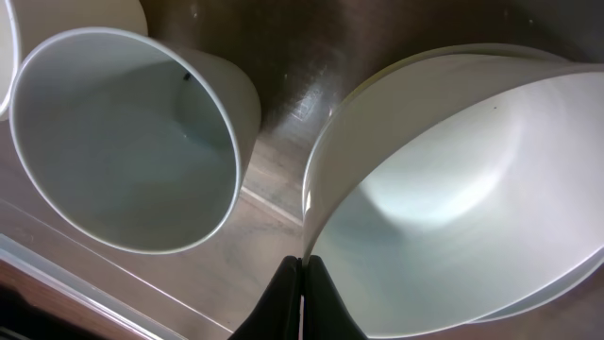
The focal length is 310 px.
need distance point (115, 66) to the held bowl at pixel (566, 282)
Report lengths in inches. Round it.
8 in
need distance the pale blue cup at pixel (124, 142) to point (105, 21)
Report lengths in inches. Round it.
2 in
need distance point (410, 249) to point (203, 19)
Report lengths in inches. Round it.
6 in
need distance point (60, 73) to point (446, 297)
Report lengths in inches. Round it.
7 in
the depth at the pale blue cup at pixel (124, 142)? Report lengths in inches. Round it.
5 in
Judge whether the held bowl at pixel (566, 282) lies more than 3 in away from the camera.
yes
